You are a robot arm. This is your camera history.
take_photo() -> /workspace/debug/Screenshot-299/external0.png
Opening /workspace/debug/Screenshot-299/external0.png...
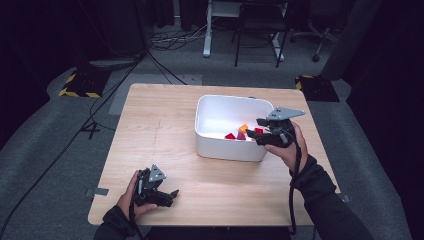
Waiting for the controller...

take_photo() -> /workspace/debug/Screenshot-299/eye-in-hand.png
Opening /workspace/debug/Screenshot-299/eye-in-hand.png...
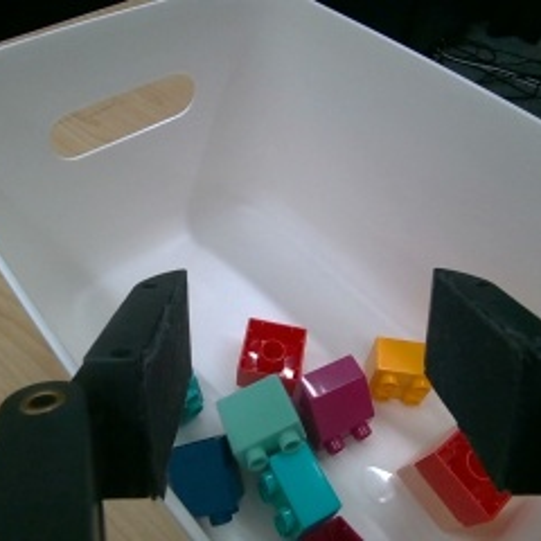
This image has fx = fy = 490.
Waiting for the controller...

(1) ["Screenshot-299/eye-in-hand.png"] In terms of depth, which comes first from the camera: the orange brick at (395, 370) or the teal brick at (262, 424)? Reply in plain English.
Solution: The teal brick is closer to the camera.
